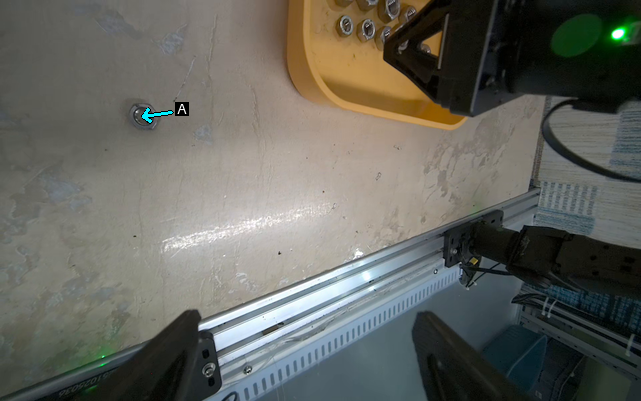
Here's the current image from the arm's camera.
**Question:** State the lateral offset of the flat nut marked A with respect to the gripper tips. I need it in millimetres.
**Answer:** left: 135 millimeters

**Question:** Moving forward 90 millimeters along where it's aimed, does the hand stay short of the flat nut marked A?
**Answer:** yes

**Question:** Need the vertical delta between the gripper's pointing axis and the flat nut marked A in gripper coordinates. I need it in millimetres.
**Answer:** up: 59 millimeters

